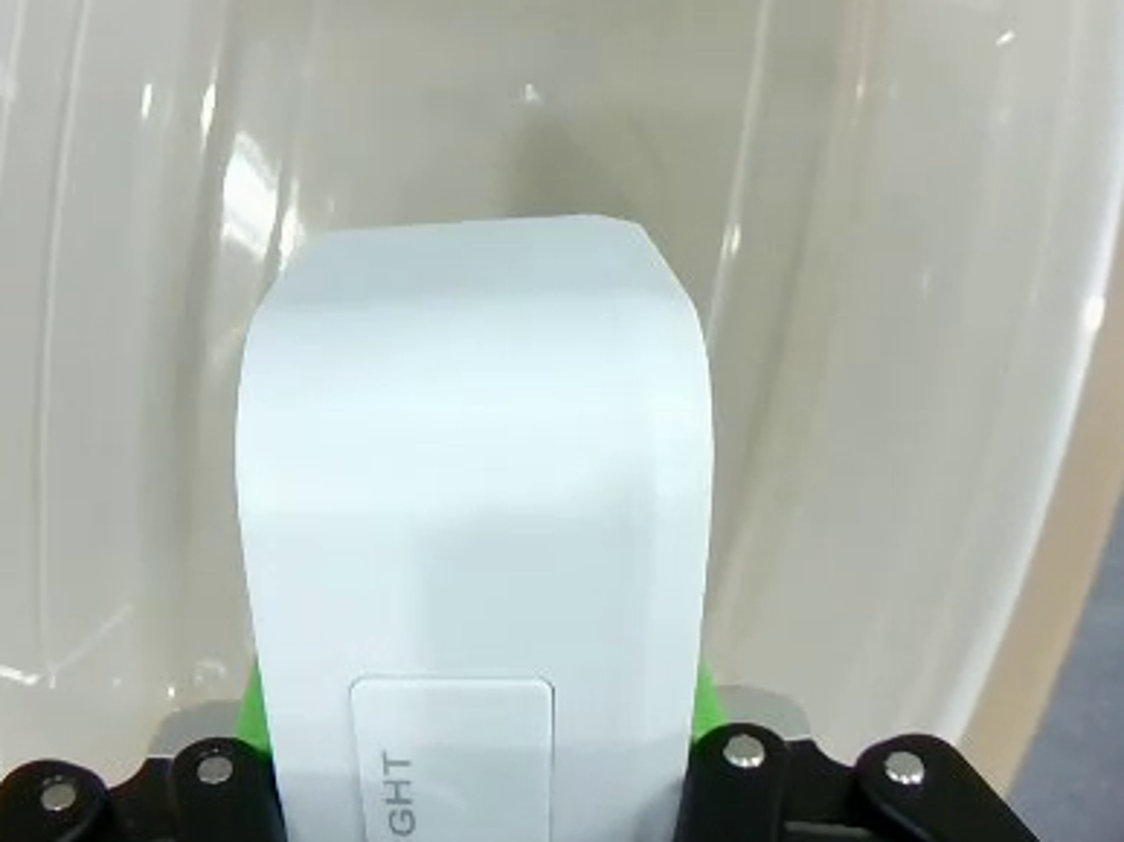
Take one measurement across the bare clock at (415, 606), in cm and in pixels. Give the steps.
Real span ≈ 4.2 cm
Edge pixels: (250, 610), (700, 601)
Apparent span = √((700 − 250)² + (610 − 601)²) = 450 px
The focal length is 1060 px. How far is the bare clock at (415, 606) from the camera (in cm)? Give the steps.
Distance from the camera = focal length × real span ÷ apparent span = 1060 × 4.2 ÷ 450 = 9.9 cm
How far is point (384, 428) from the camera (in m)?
0.091
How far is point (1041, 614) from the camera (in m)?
0.301
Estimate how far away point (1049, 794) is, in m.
1.362
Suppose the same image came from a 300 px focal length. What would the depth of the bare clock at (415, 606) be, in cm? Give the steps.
Distance from the camera = focal length × real span ÷ apparent span = 300 × 4.2 ÷ 450 = 2.8 cm
